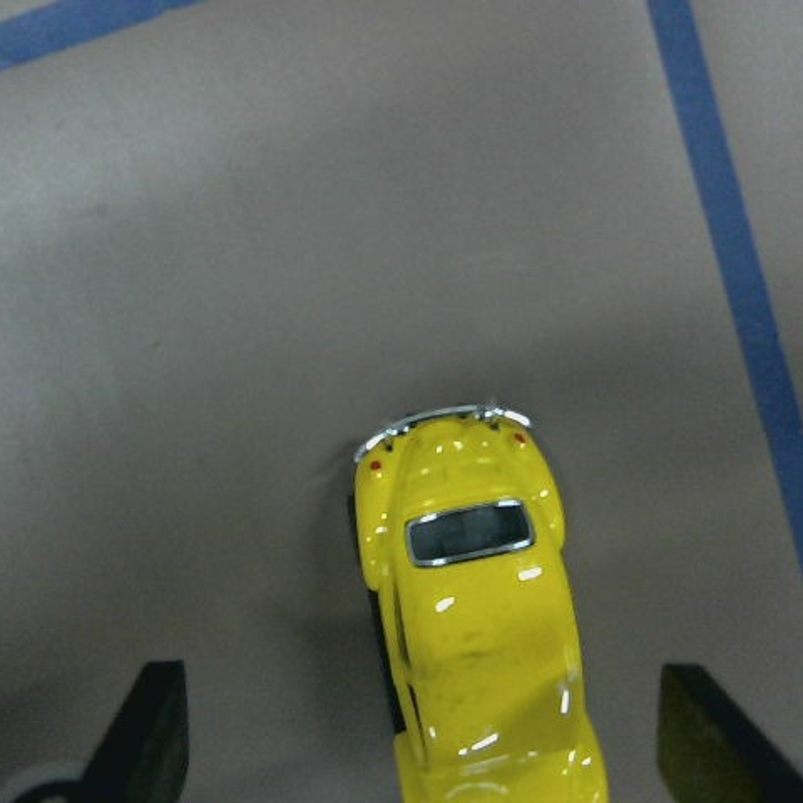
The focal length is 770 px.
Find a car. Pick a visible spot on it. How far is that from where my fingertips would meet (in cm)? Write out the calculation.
Where the fingertips would meet: pixel (415, 682), depth ≈ 16.0 cm
Car: pixel (457, 509), depth ≈ 16.5 cm
Forward = object depth - fingertip depth = 16.5 - 16.0 = 0.5 cm
Right of the fingertips ≈ 0.9 cm
Down from the fingertips ≈ -3.5 cm
Straight-line distance = sqrt(forward^2 + right^2 + down^2) = sqrt(0.5^2 + 0.9^2 + (-3.5)^2) = 3.6 cm
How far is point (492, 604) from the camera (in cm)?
16.4
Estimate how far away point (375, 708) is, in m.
0.195
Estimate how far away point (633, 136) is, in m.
0.182
